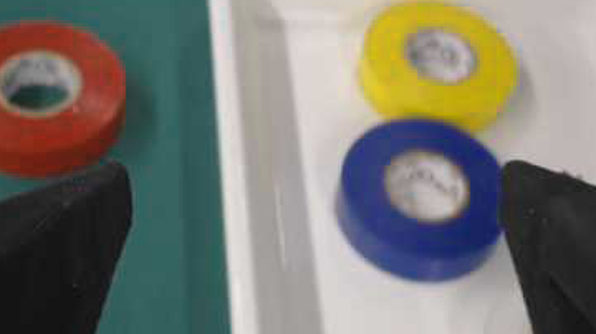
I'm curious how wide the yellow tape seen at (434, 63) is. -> about 7.1 cm
